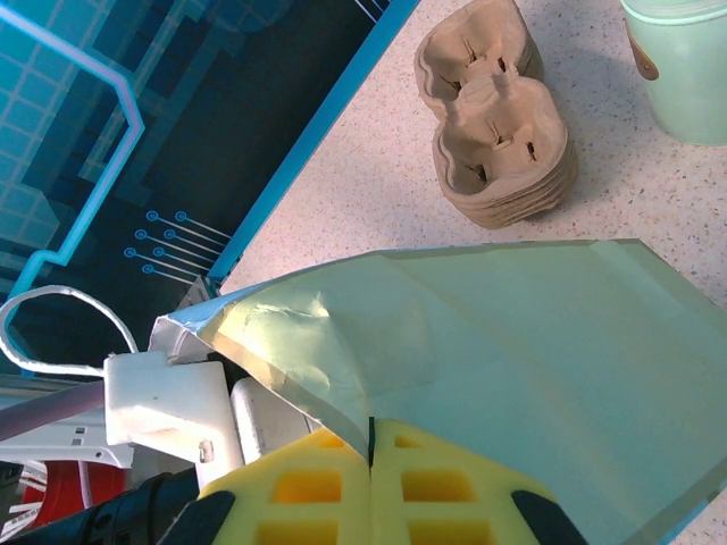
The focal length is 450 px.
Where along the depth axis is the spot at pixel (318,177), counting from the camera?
65.9 cm
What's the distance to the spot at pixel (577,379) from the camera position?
15.1 cm
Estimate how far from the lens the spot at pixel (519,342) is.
14.7 cm
